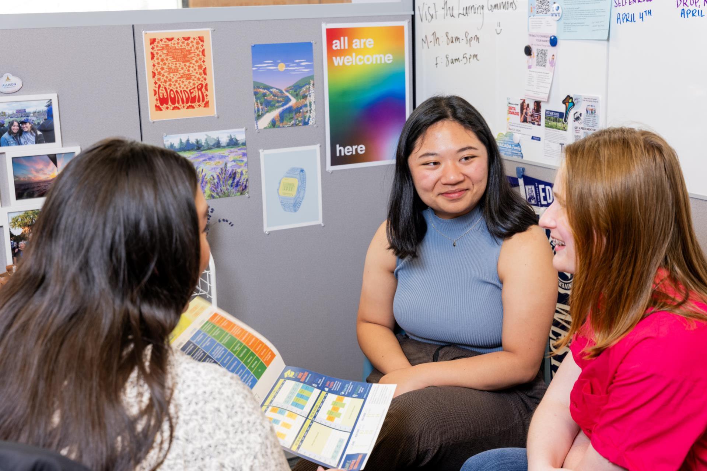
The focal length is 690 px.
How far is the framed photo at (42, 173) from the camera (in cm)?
191.3
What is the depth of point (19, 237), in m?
1.92
